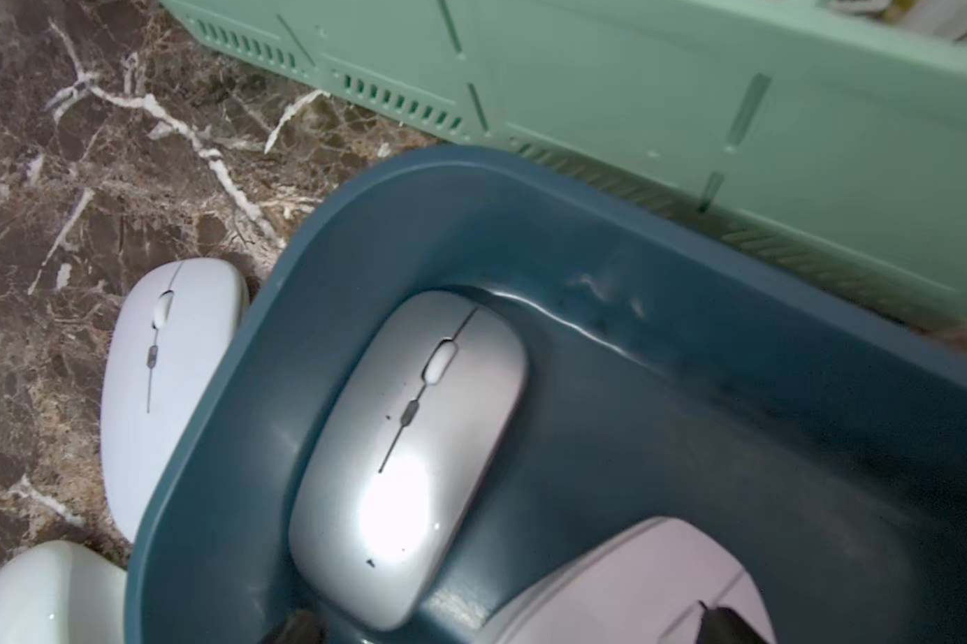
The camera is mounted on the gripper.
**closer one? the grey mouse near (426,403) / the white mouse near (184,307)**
It's the grey mouse.

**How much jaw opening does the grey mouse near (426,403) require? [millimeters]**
Probably around 56 millimeters.

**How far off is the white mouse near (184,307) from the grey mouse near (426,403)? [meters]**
About 0.108 meters, straight-line.

